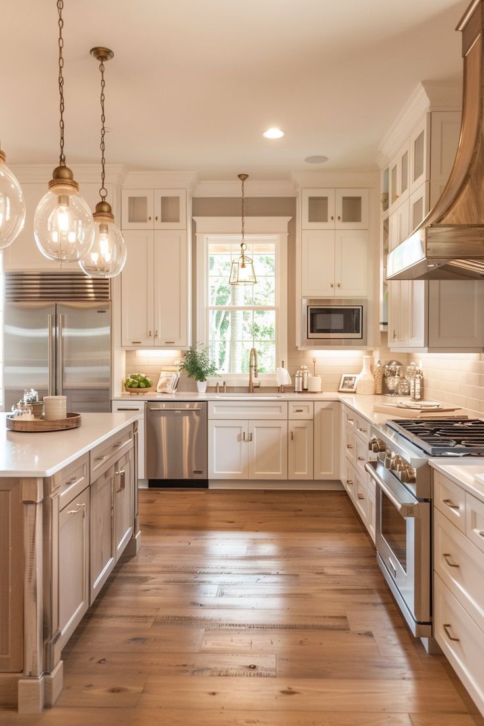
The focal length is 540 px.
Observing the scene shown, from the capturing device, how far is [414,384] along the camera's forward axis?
14.8 ft

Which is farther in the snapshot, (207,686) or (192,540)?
(192,540)

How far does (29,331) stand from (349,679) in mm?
4022

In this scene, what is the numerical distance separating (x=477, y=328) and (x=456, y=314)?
154 mm

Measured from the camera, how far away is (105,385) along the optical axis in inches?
198

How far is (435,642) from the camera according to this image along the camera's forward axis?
2367mm

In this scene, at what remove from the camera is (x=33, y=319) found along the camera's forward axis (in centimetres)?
501

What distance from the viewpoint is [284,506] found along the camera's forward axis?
462 cm

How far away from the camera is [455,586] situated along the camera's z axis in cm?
208

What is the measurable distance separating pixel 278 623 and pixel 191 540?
4.15 feet

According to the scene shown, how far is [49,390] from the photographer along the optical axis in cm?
500

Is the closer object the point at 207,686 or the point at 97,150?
the point at 207,686

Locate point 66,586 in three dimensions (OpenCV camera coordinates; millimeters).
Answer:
(-718, 912, 2205)

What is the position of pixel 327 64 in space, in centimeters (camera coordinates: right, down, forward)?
(51, -178, 322)

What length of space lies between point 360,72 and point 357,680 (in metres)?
3.28

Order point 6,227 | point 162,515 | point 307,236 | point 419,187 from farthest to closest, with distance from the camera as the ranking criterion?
point 307,236, point 162,515, point 419,187, point 6,227

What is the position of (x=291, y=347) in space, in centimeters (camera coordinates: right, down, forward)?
(52, -16, 563)

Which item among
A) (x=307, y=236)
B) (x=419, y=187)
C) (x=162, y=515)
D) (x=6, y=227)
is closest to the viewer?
(x=6, y=227)

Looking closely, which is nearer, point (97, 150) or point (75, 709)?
point (75, 709)

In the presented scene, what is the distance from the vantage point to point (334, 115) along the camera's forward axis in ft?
12.8

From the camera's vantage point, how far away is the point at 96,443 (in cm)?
252

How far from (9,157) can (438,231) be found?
4.01 meters

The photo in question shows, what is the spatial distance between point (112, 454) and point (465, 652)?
1898mm
